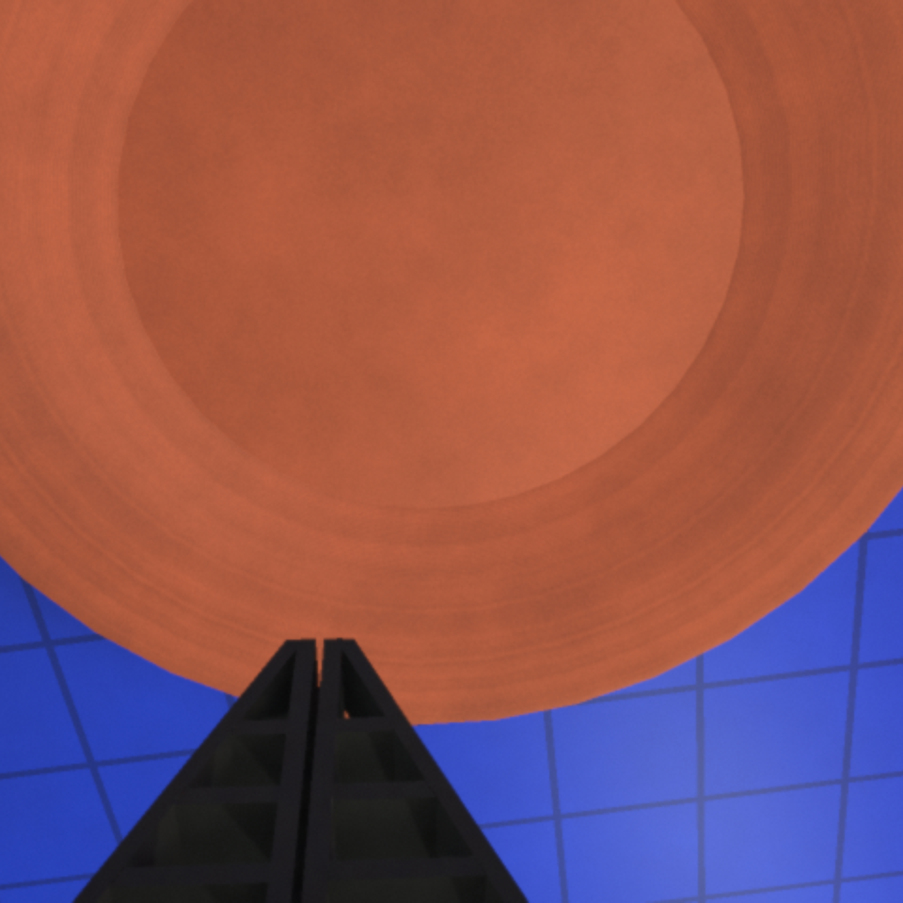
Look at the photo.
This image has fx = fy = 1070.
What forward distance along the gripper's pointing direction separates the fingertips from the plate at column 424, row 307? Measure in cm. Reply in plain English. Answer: Looks like 11.5 centimetres.
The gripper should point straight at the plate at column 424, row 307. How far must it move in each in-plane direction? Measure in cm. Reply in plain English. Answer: 1.7 centimetres to the right and 0.4 centimetres up.
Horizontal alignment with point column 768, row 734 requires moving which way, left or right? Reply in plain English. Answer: It's right for point column 768, row 734.
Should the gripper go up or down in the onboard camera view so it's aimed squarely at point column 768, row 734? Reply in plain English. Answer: It has to go down to point at point column 768, row 734.
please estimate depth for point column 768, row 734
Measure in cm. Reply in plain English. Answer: Somewhere near 30.0 centimetres.
